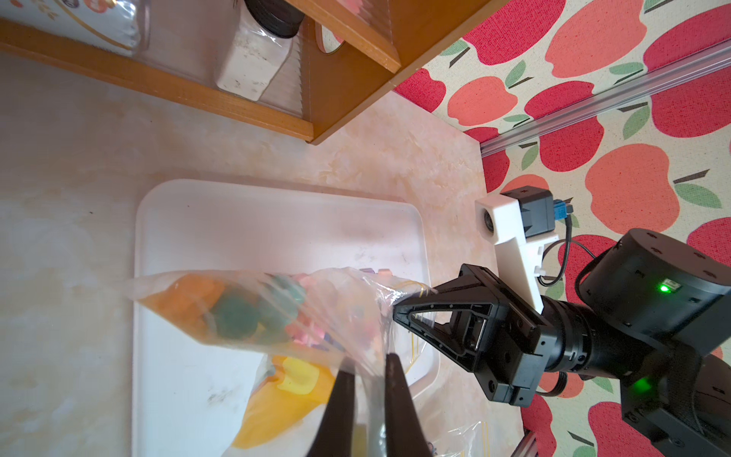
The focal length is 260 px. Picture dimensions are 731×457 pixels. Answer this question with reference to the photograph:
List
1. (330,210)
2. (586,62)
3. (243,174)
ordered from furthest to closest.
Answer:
(586,62) → (330,210) → (243,174)

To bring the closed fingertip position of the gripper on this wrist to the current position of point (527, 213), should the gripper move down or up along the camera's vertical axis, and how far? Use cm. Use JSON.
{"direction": "up", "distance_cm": 5.7}

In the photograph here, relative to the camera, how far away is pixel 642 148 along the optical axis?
0.54 metres

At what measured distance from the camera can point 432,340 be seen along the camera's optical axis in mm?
212

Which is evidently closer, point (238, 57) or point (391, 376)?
point (391, 376)

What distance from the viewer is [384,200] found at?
16.20 inches

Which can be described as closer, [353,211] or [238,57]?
[238,57]

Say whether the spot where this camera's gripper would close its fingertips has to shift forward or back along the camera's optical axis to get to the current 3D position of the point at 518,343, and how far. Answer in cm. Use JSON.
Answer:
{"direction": "forward", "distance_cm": 8.7}

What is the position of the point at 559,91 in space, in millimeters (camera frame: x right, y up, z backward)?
(450, 280, -576)

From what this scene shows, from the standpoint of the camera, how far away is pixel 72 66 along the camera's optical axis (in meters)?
0.18

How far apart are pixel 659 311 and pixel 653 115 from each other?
2.026ft

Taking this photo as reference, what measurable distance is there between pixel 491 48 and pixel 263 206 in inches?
18.46

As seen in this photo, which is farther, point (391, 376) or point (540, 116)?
point (540, 116)

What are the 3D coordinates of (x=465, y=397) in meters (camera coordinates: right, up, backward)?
(0.195, -0.301, -0.474)

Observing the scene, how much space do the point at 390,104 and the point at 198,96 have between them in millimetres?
323

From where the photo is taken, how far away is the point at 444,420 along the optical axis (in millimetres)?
423

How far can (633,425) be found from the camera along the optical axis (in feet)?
0.62

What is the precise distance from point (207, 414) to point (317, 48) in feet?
1.21

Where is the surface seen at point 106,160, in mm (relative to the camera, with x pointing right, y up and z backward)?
(-198, 46, -199)

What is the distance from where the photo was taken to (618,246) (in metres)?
0.20

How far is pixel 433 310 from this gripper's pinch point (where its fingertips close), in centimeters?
13.1

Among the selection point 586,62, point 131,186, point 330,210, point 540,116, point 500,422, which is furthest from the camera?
point 540,116

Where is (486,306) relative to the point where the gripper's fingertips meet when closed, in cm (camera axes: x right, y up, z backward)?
(9.7, -1.0, -10.3)

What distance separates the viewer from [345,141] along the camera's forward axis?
1.229 feet

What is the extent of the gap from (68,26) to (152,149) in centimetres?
8.2

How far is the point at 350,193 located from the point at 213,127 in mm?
178

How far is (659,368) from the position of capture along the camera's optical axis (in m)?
0.18
